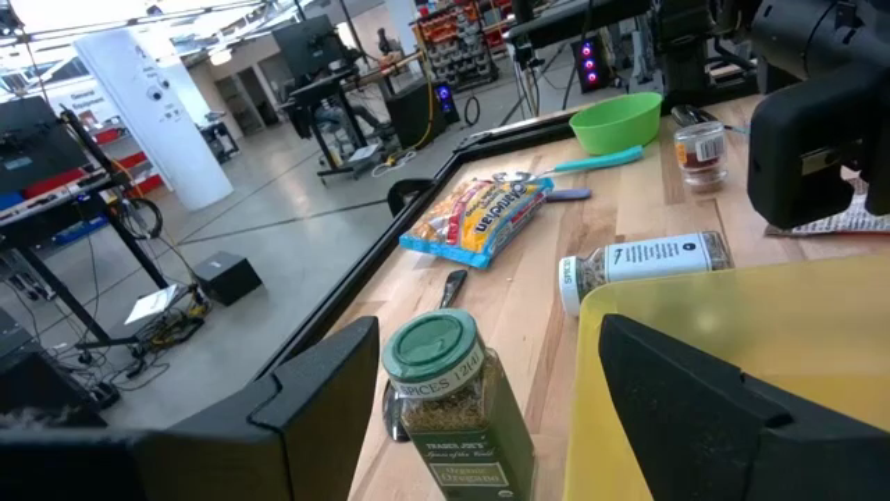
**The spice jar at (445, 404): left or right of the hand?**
left

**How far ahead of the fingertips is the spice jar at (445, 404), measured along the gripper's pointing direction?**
approximately 2.7 inches

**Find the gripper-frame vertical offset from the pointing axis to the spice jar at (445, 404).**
down 3.0 inches

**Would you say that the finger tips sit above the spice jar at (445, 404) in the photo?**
yes

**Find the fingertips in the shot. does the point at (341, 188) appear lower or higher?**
higher

